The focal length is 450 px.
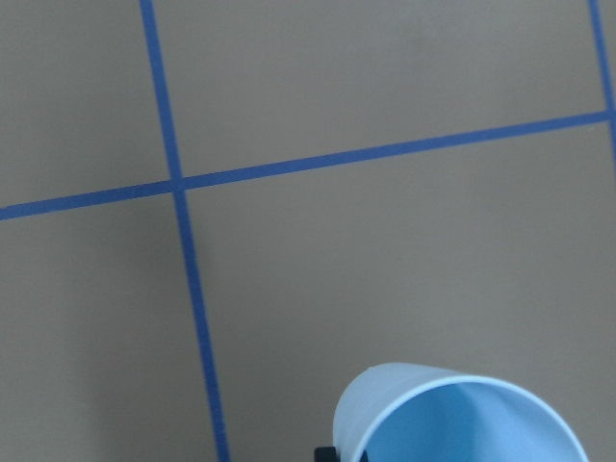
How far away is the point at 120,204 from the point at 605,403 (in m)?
0.493

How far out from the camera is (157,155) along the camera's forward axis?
375mm

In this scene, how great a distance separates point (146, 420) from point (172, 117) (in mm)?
256

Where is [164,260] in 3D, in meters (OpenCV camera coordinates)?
(-0.122, 0.023, 0.377)

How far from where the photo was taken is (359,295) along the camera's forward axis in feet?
1.318

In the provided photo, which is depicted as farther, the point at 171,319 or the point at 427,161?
the point at 427,161

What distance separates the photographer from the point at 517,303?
0.423m

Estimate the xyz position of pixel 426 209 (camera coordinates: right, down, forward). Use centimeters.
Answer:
(10.9, -2.2, 40.9)

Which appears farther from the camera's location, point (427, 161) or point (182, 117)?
point (427, 161)

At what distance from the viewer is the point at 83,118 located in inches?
14.43

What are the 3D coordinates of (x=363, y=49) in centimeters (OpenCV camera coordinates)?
(4.9, -16.3, 39.8)

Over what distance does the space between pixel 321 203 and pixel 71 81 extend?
0.754 feet

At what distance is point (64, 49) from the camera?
1.192 feet

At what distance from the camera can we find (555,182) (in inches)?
16.77

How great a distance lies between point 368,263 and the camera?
1.320ft

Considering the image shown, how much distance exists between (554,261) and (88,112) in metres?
0.440

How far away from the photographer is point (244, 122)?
15.14 inches

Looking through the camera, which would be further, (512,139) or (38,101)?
(512,139)

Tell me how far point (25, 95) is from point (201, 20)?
15.6 centimetres

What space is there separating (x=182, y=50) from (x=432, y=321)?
1.066ft

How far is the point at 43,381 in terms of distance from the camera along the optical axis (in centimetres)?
36.6
